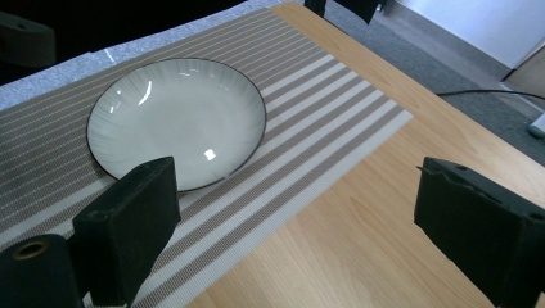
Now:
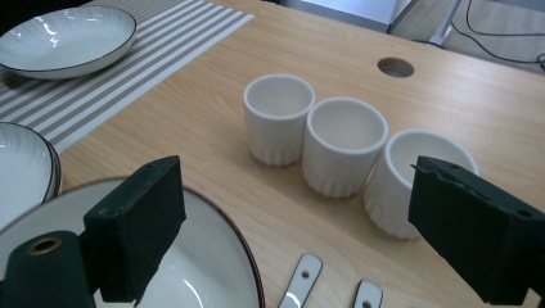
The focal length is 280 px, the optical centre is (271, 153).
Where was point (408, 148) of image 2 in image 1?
out of view
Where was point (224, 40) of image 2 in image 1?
[370, 158]
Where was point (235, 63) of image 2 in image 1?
[386, 216]
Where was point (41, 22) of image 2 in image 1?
[149, 74]
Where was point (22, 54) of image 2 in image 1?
[118, 121]
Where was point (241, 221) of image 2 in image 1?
out of view
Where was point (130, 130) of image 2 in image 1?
out of view
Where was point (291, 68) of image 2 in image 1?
hidden
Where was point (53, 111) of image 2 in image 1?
hidden
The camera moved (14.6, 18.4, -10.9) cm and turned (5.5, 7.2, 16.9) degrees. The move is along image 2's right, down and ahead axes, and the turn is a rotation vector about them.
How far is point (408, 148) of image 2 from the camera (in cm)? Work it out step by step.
In image 1: out of view, so can't triangulate
Depth by eye: about 21.9 cm
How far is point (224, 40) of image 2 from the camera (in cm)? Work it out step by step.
In image 1: (370, 158)
Lens distortion: small
Without the rotation = (370, 158) rotated by (-5.5, -7.2, -16.9) degrees = (334, 161)
Disparity in y = 161 - 40 = 121 px
Pixels from centre = 161 - 153 = 8 px
Depth = (focal length * move down - pixels from centre * move ahead) / disparity = (280 * 18.4 - 8 * (-10.9)) / 121 = (5152 - (-87.2)) / 121 = 5239.2 / 121 = 43.3 cm
